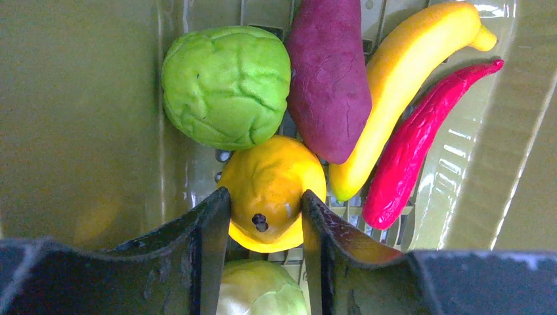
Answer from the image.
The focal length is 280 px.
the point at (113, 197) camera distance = 10.3 centimetres.
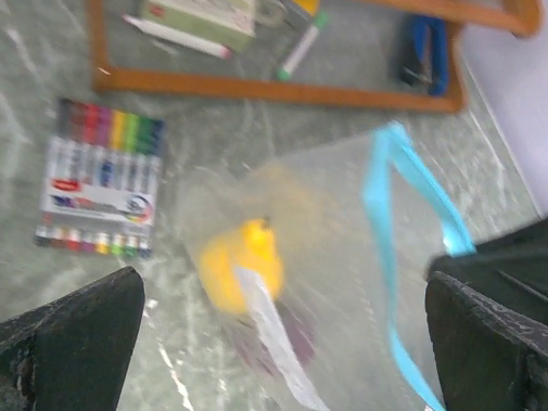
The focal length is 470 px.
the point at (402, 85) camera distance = 64.5 centimetres.
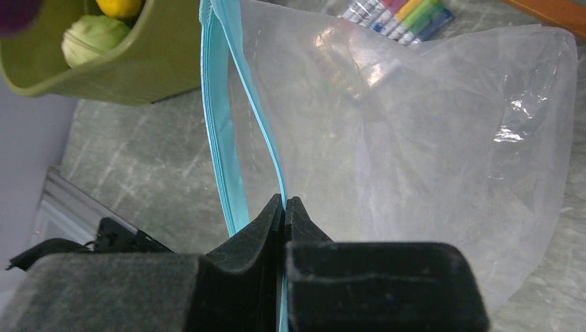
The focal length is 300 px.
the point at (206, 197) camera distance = 44.8 centimetres.
